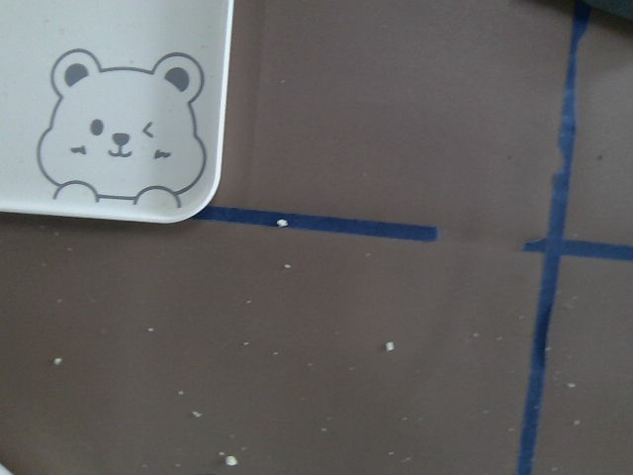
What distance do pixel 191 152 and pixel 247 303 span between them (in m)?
0.106

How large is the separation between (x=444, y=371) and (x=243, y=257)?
5.88 inches

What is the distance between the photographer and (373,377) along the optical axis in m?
0.297

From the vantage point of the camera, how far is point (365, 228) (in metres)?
0.297

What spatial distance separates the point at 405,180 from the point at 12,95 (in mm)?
272

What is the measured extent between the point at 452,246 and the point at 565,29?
15.4cm

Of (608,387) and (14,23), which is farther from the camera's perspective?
(14,23)

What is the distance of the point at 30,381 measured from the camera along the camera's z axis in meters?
0.314

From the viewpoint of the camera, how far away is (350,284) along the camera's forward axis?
11.71 inches

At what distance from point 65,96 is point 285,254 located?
183mm

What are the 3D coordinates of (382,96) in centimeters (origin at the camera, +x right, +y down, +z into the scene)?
(4.2, -9.0, 29.5)

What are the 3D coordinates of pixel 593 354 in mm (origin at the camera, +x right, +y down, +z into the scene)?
(173, 75, 286)

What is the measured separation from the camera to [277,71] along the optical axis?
300mm

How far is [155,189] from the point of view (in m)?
0.305

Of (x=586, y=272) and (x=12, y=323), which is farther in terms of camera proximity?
(x=12, y=323)

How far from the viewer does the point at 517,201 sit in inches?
11.38

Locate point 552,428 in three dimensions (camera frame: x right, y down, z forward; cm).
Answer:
(14.8, 12.2, 28.9)

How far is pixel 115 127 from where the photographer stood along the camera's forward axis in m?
0.306

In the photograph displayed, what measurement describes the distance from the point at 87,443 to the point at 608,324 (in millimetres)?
351

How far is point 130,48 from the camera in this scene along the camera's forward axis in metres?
0.305

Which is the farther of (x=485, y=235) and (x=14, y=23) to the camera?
(x=14, y=23)
